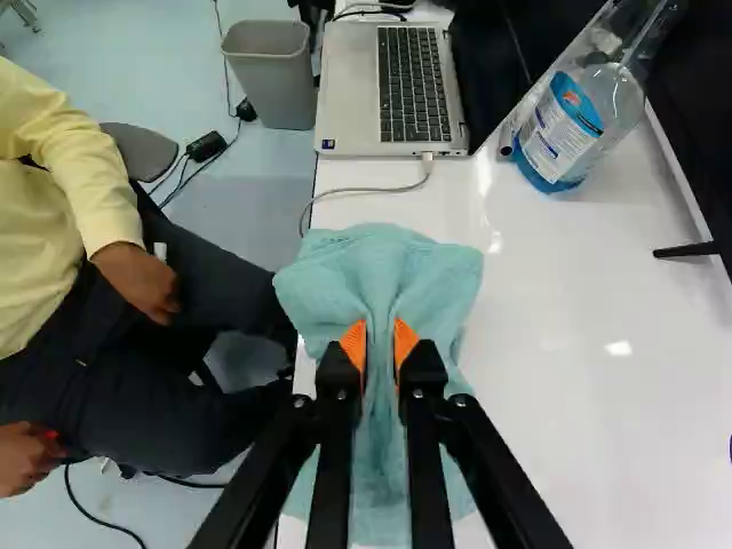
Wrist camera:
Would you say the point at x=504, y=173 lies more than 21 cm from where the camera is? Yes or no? yes
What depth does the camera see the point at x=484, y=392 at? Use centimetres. 28.3 cm
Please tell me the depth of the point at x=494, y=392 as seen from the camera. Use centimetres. 28.3 cm
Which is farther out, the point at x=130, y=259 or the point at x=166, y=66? the point at x=166, y=66
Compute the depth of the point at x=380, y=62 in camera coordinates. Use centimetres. 45.0 cm
